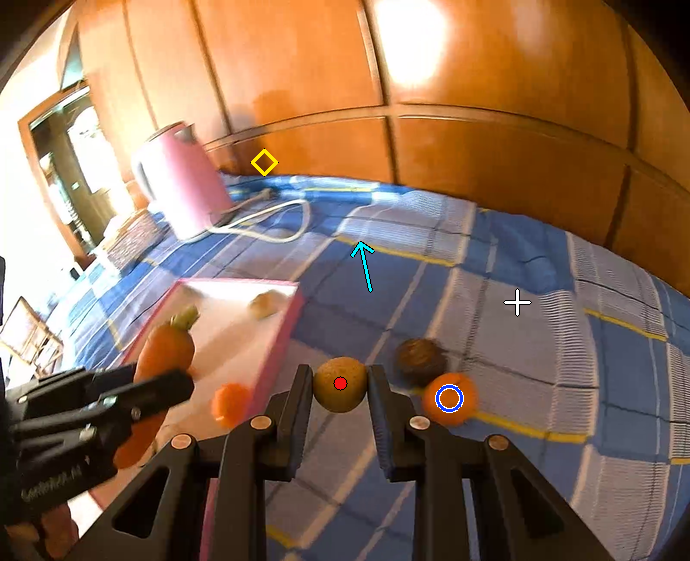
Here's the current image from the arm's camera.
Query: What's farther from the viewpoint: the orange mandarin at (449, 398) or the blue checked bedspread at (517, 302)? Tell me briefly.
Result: The blue checked bedspread is the farther one.
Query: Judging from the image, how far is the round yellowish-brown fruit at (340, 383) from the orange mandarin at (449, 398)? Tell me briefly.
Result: ~9.5 centimeters
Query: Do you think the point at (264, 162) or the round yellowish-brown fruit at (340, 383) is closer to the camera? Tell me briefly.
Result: The round yellowish-brown fruit at (340, 383) is closer.
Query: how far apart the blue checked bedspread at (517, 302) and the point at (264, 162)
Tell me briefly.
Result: ~54.5 centimeters
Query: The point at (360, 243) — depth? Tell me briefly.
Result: Approximately 34.6 centimeters.
